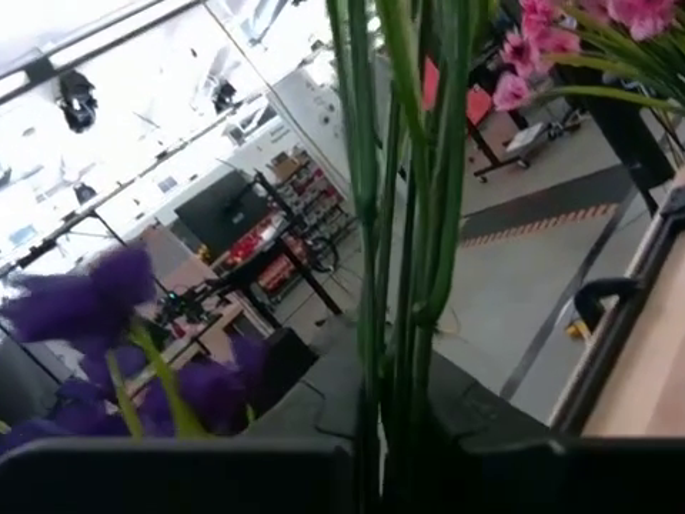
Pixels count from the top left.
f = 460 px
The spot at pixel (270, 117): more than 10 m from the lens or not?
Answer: Nope.
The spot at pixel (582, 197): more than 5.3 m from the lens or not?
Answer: Nope.
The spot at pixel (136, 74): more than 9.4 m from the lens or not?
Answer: Nope.
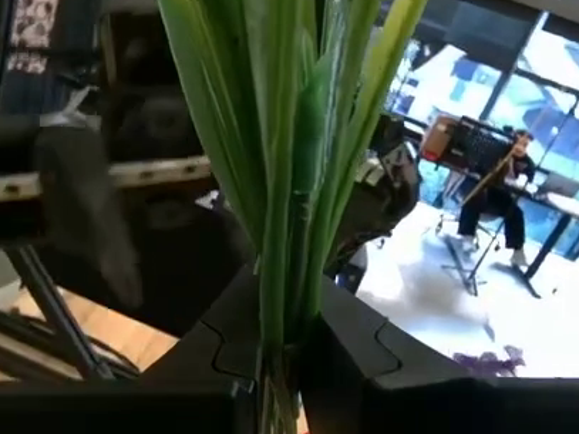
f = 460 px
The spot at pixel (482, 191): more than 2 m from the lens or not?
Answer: Yep.
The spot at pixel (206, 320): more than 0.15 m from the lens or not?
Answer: Nope.
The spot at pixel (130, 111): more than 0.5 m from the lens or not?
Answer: Nope.
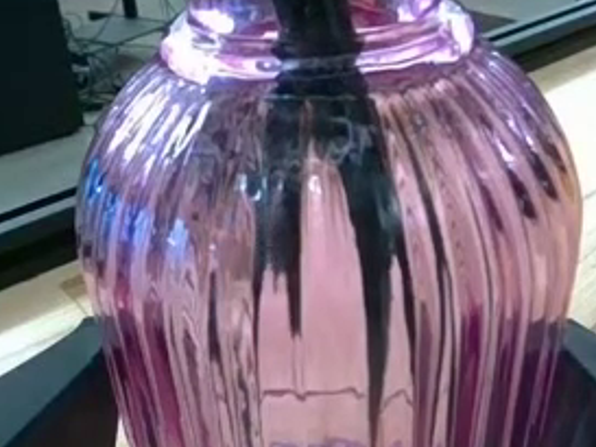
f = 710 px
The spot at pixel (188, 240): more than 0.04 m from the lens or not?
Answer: Yep.
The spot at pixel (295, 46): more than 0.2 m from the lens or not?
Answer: Nope.
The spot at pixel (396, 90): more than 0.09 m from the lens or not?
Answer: Nope.
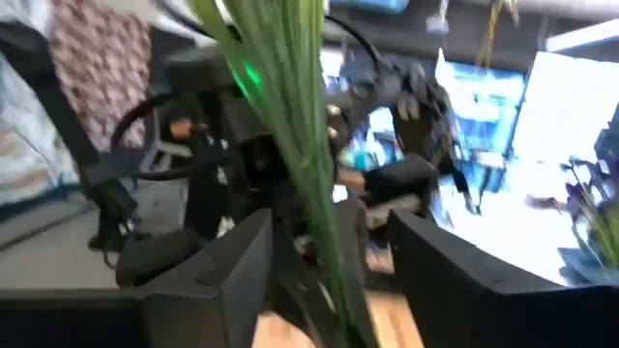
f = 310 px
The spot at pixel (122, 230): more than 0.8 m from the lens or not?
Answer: Nope.
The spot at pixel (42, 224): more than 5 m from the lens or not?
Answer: Nope.
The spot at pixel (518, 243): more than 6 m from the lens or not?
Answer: Nope.
